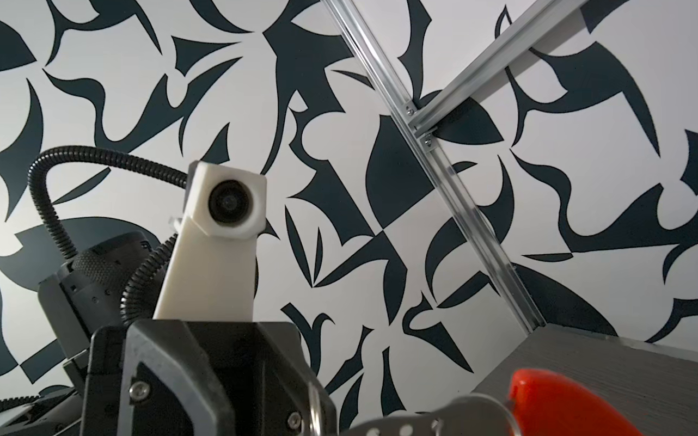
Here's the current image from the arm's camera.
### I need to know: is pixel (562, 360) nearer the camera than pixel (647, 14) is?
Options: No | Yes
No

### Between pixel (286, 213) and pixel (562, 360), what's the distance?
Options: 734 millimetres | 482 millimetres
482 millimetres

### From the camera's point of view, which is nearer: pixel (595, 232) or pixel (193, 24)?
Options: pixel (193, 24) | pixel (595, 232)
pixel (595, 232)

